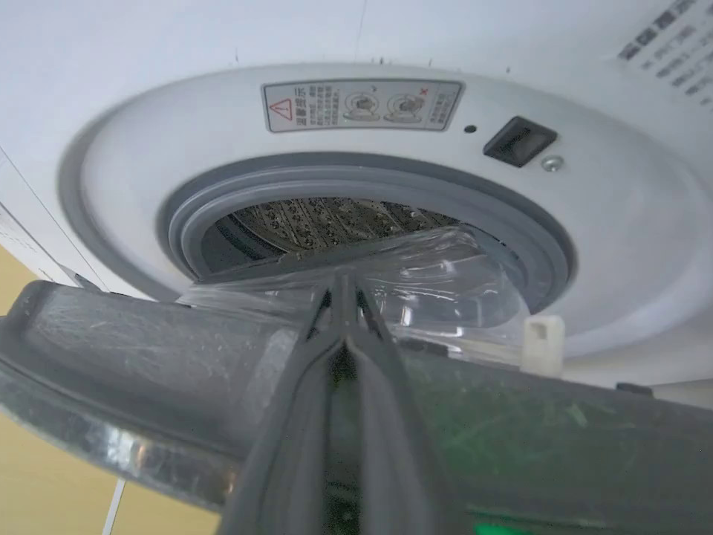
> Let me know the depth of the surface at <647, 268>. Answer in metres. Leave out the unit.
0.249
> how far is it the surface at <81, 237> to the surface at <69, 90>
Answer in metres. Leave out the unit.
0.184
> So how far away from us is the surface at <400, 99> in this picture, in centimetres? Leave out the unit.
15.0
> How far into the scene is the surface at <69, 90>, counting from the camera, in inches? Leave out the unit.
5.5
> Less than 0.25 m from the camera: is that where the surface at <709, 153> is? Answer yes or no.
Yes.
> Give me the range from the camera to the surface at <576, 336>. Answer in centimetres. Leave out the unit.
36.1
